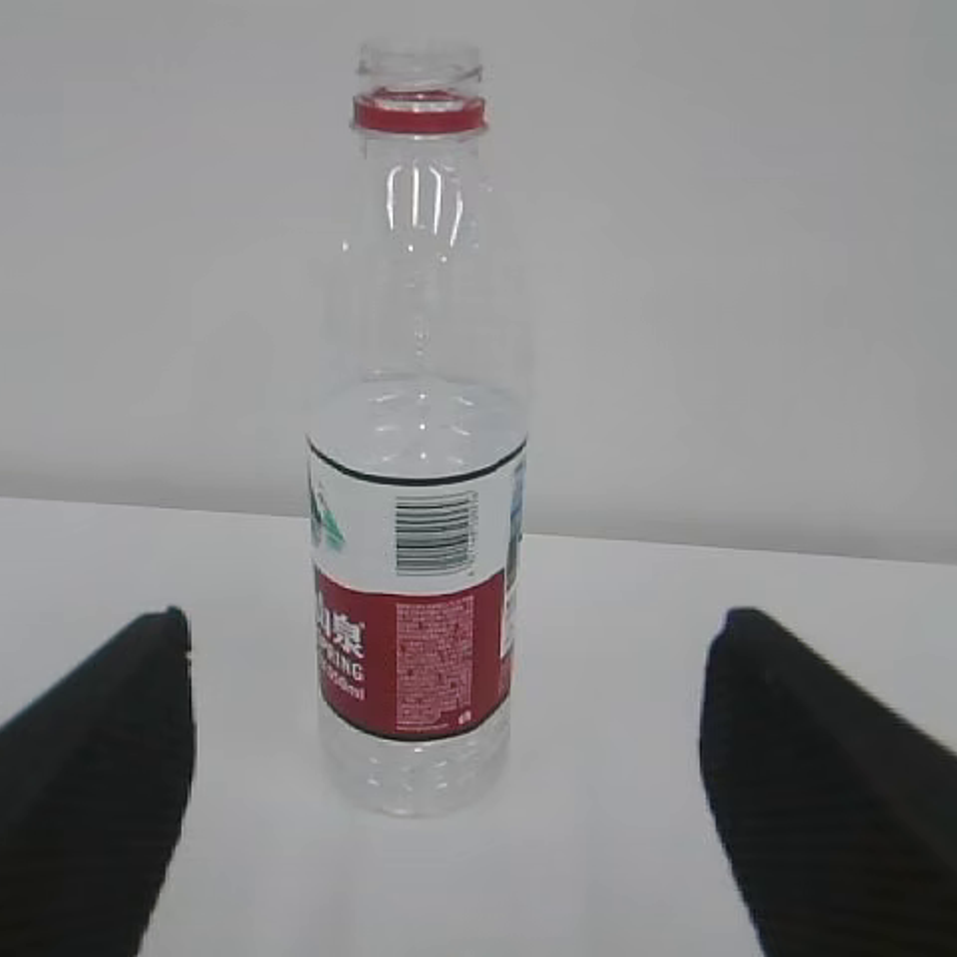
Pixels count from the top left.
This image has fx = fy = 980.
[INFO] the bottle longest dimension: 22.3 cm
[INFO] true width of the bottle: 5.8 cm
